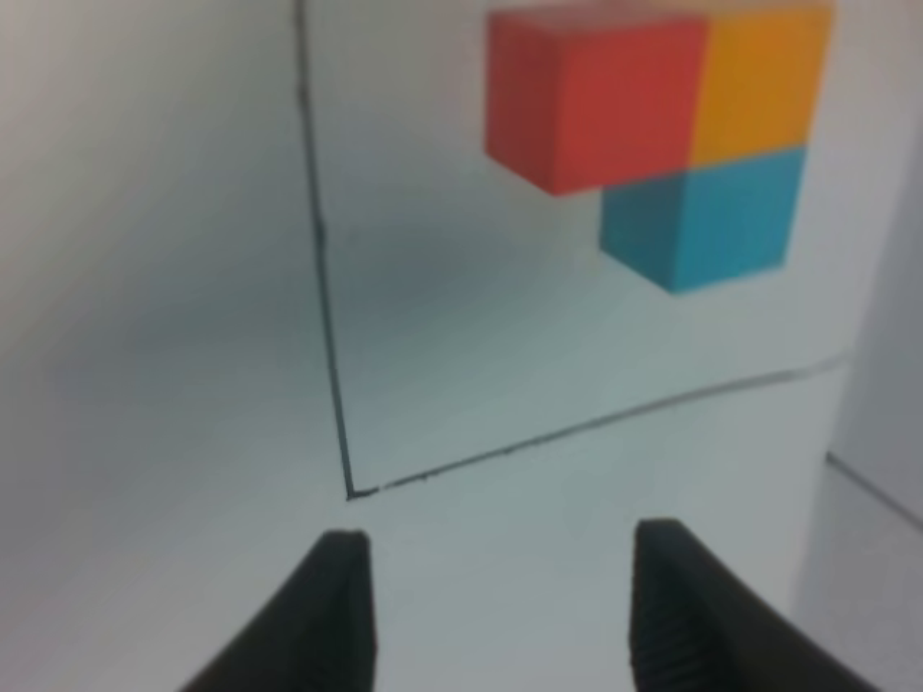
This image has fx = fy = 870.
Input: How long is the blue cube at (707, 216), measured along its longest visible side, in centimeters?
Output: 5.5
Input: closer one? the template / the red cube at (592, 94)
Output: red cube
Input: Give me the depth of the orange cube at (765, 80). In centimeters, please.
Output: 22.6
Input: Along the viewing direction, how far away is the blue cube at (707, 216), in centimeters?
Output: 24.2
